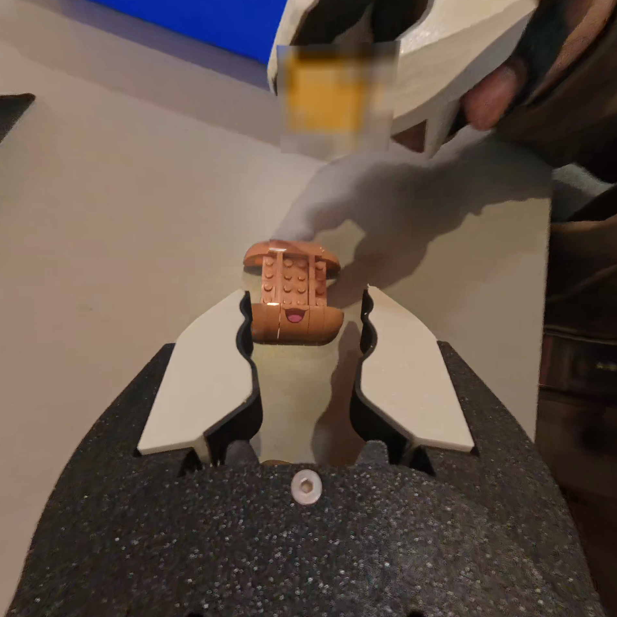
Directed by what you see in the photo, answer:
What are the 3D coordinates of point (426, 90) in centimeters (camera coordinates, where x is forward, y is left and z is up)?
(7.8, -3.5, 6.5)

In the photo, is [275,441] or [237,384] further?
[275,441]

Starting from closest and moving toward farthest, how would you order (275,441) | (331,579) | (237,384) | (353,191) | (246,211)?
(331,579) → (237,384) → (275,441) → (246,211) → (353,191)

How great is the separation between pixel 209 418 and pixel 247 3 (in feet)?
1.011

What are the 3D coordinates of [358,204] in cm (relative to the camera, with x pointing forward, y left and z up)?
(20.4, -3.8, 8.2)

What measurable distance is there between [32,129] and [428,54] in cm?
25.4

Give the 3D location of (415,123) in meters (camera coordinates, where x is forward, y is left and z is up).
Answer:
(0.085, -0.035, 0.060)

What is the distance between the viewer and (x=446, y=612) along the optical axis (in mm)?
36

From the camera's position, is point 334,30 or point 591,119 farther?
point 591,119

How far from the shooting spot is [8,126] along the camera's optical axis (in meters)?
0.178

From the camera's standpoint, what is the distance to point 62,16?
22.3cm

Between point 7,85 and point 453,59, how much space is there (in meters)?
0.298

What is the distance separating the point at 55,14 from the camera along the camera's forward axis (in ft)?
0.729

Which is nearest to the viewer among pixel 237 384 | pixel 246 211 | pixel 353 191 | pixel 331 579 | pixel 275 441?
pixel 331 579

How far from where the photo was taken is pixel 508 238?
21.7cm

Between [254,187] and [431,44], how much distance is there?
143mm

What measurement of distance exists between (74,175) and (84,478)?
0.669 feet

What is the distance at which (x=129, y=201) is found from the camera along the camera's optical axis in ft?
0.570

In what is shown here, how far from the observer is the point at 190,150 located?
7.74 inches

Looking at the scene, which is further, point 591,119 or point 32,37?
point 32,37

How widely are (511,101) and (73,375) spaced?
0.766 feet

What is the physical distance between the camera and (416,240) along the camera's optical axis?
20.1cm

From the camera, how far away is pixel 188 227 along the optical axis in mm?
174
